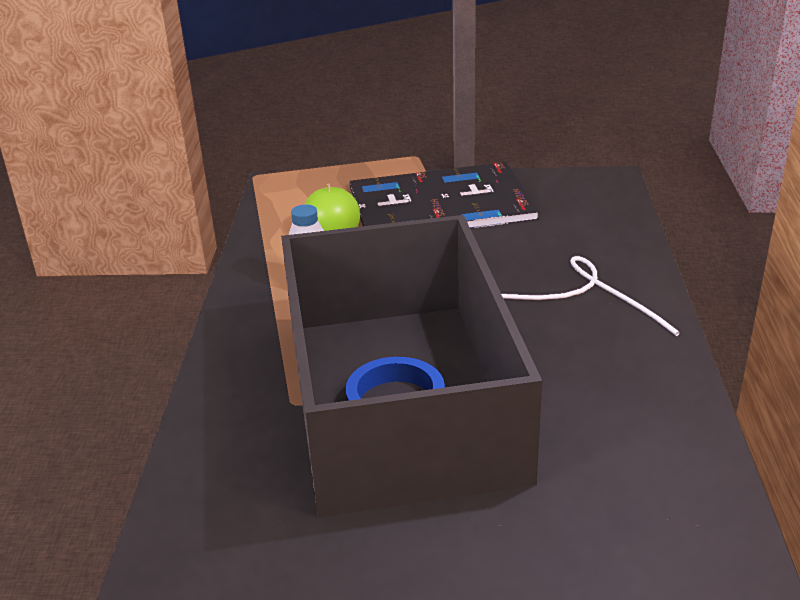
- whats closer to the camera the spot at (274, 243) or the spot at (436, 378)
= spot at (436, 378)
- What's the distance between the book seen at (446, 196) and the spot at (293, 273), in cm? A rough figure will do. Number only.
= 41
- At what distance from the camera does the book seen at (446, 196) appear, in cm? A rough figure will do. Number only.
= 135
- how far the spot at (631, 277) from the spot at (271, 278)
Answer in cm. A rough figure will do. Number only.
= 44
- At what distance from the camera does the spot at (293, 273) appear, in cm? A rough figure will do. Number only.
= 99
- Does the spot at (271, 278) sit beyond the 230 cm mark from the camera?
= No.
- If you stretched a string from the spot at (274, 243) straight to the spot at (133, 575), how long would it be, in cm? A rough figure will do. Number only.
= 55
